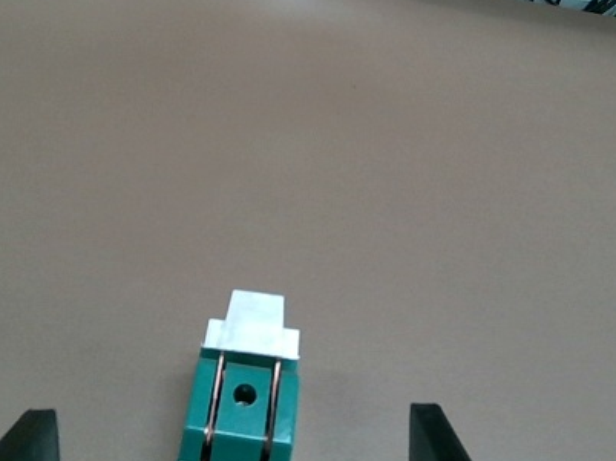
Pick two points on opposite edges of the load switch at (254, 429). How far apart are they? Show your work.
True span: about 4.0 cm
Endpoints: (186, 421), (294, 434)
Apparent span = sqrt((294 - 186)^2 + (434 - 421)^2) = 109 px
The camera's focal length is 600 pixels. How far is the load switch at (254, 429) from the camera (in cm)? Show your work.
Depth = focal length * true span / apparent span = 600 * 4.0 / 109 = 22.0 cm
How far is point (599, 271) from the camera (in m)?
0.34
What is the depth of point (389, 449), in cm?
26.3
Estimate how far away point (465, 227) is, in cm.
35.2
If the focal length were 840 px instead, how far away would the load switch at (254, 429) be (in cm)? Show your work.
Depth = focal length * true span / apparent span = 840 * 4.0 / 109 = 30.8 cm
